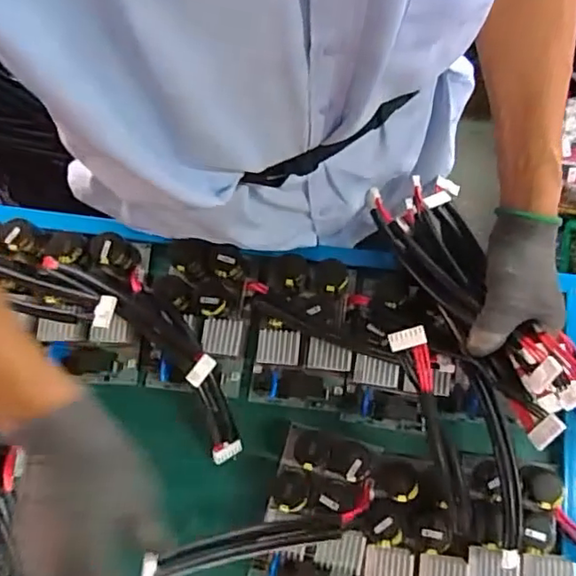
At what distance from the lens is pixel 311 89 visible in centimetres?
36.4

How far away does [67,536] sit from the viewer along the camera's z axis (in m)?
0.423

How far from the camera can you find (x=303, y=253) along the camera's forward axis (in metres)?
0.594

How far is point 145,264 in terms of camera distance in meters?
0.656

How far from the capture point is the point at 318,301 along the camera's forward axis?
589 millimetres

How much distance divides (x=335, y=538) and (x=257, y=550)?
7.4 cm

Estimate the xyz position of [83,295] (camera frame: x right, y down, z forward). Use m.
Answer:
(-0.195, 0.005, 0.593)

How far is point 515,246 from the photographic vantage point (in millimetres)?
486

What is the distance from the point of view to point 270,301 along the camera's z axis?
1.886 ft

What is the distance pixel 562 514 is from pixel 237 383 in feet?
1.141

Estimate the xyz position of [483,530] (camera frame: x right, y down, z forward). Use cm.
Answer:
(18.7, 22.4, 53.8)

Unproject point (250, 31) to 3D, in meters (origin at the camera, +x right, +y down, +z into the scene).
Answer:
(-0.016, -0.130, 0.286)

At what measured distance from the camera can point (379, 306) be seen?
0.592 metres

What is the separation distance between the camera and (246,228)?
541 mm

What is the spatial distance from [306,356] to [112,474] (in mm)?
226
